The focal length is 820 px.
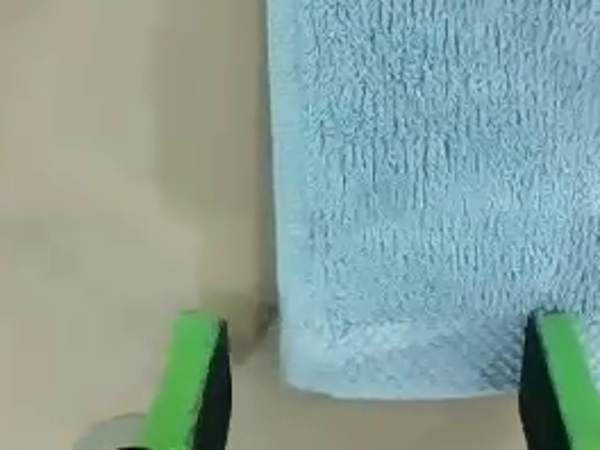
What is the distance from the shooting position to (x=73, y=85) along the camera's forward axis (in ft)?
0.460

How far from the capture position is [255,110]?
13.8cm

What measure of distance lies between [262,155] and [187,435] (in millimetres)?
50

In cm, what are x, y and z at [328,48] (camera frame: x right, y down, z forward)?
(0.5, -2.9, 13.1)

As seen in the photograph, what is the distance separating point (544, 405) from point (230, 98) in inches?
2.88

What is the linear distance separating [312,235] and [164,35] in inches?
1.73

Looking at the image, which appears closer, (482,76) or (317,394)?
(482,76)

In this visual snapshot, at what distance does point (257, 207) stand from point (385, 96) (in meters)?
0.031

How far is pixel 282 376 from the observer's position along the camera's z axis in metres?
0.164

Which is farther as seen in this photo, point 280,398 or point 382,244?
point 280,398

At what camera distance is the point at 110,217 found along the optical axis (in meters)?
0.152

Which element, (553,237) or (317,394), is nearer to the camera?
(553,237)

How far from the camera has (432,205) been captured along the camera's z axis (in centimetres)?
14.2

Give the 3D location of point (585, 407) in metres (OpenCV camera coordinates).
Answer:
(0.043, 0.029, 0.119)

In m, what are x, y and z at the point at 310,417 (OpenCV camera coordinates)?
(0.002, 0.040, 0.169)

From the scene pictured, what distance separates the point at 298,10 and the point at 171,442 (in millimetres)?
70

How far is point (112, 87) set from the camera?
14.0 cm

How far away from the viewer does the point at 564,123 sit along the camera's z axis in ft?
0.433

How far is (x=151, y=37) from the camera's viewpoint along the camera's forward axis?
13.4 centimetres

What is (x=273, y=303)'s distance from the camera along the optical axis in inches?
6.13
